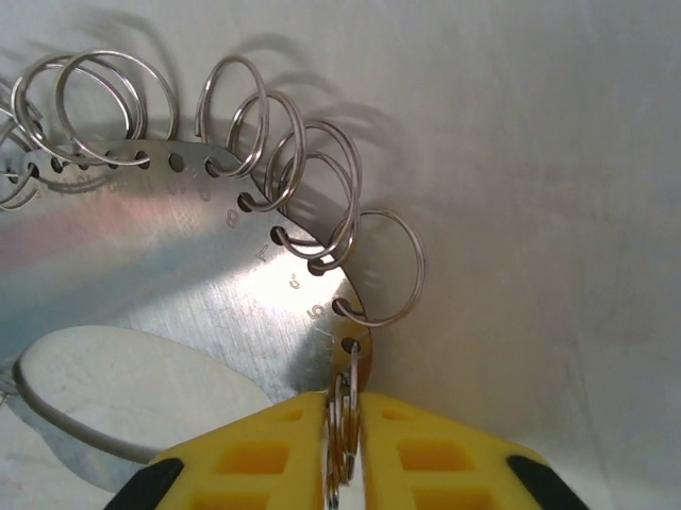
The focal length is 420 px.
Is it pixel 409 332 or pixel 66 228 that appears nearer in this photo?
pixel 409 332

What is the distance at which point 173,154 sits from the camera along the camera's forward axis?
9.2cm

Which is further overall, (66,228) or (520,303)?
(66,228)

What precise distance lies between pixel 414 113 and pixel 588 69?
0.086 ft

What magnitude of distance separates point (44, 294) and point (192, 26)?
99mm

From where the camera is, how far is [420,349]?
88 mm

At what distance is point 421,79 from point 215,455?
70mm

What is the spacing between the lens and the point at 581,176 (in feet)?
0.217

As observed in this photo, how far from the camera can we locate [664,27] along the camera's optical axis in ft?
0.185

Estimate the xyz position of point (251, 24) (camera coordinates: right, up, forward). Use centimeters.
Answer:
(-1.6, 4.3, 7.7)

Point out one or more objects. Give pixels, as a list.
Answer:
- single ring (339, 419)

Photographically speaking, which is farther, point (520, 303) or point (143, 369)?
point (143, 369)

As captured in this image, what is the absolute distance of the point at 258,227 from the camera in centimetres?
9.1

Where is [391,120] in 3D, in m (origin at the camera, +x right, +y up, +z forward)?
(0.010, 0.024, 0.074)

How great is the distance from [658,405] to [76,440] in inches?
7.16

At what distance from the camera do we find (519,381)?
0.083 metres

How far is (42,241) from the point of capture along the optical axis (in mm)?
121

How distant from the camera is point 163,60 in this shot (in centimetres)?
8.6
